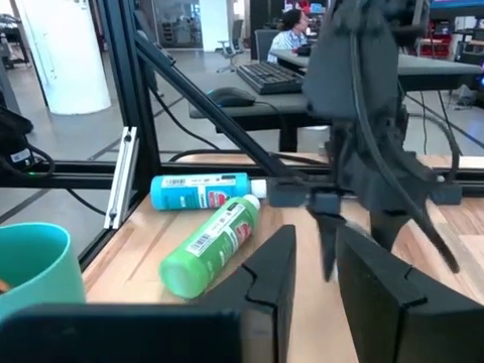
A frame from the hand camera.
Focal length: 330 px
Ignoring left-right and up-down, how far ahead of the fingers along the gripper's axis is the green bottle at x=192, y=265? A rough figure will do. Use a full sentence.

To be level with the green bottle at x=192, y=265, the gripper must still advance 167 millimeters.

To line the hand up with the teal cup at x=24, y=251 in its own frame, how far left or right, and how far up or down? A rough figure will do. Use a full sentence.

Aligning the claw with the teal cup at x=24, y=251 in the gripper's frame takes 186 millimeters left and 64 millimeters down.

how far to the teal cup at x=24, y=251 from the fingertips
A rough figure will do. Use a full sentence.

Measured from the fingertips, the teal cup at x=24, y=251 is 217 millimeters away.

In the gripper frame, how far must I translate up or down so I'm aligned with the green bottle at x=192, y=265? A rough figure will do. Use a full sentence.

Aligning the fingers with the green bottle at x=192, y=265, as seen in the wrist camera, takes a vertical move of 127 millimeters down.

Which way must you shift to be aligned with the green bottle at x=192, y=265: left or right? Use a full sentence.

To center on the green bottle at x=192, y=265, the arm must translate left.

